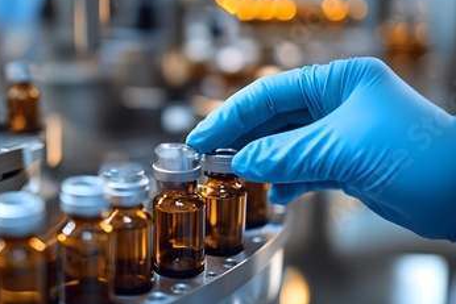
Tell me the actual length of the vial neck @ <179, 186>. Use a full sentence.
Measured end to end, the vial neck @ <179, 186> is approximately 0.017 metres.
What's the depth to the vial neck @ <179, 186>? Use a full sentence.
The vial neck @ <179, 186> lies at roughly 0.440 metres from the camera.
